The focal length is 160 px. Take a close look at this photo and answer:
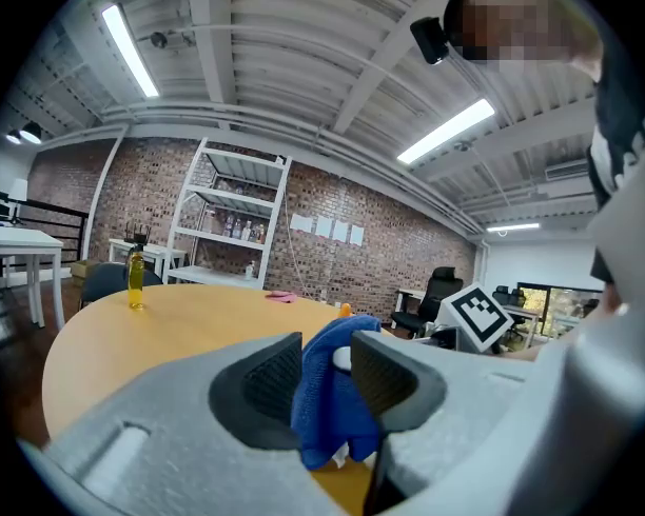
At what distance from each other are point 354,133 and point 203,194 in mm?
2192

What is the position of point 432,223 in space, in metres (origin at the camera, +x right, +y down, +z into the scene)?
(2.445, -0.764, 3.069)

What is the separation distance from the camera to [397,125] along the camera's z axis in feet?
5.48

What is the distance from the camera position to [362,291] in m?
2.53

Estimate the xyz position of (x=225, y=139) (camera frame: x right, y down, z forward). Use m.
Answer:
(-1.428, -1.716, 1.792)

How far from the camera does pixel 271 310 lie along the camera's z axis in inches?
24.74

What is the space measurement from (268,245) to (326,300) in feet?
4.24

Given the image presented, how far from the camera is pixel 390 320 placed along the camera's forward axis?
276.5 centimetres

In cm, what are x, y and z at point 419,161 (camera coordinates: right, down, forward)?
(167.5, -167.5, 223.4)

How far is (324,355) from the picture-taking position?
155 mm

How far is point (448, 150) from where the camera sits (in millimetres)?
1741

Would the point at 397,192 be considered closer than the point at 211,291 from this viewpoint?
No

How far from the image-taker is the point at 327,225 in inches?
90.44

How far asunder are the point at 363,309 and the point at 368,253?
943 mm

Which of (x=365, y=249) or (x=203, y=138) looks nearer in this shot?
(x=203, y=138)

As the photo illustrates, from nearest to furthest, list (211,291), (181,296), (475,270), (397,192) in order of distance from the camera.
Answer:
(181,296)
(211,291)
(397,192)
(475,270)

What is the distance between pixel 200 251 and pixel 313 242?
4.999 ft

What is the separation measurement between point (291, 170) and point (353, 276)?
185.6 centimetres

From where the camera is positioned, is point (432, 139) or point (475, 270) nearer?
point (432, 139)

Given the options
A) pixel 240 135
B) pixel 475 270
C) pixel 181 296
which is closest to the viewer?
pixel 181 296

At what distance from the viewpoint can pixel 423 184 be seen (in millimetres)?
2286

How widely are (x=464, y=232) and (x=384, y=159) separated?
3627 mm

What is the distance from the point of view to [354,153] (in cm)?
200.0
